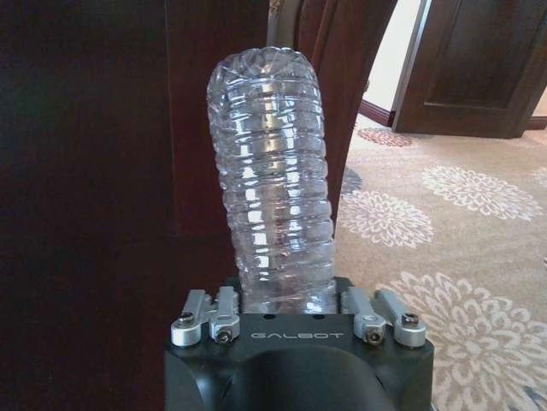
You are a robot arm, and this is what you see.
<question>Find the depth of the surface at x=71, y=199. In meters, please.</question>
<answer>Maybe 0.665 meters.</answer>
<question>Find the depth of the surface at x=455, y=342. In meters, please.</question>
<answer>Maybe 0.680 meters.</answer>
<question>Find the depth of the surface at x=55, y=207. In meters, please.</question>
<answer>Maybe 0.660 meters.</answer>
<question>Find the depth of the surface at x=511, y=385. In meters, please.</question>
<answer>Maybe 0.607 meters.</answer>
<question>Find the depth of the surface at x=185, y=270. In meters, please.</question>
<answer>Maybe 0.690 meters.</answer>
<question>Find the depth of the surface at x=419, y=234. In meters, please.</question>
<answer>Maybe 1.010 meters.</answer>
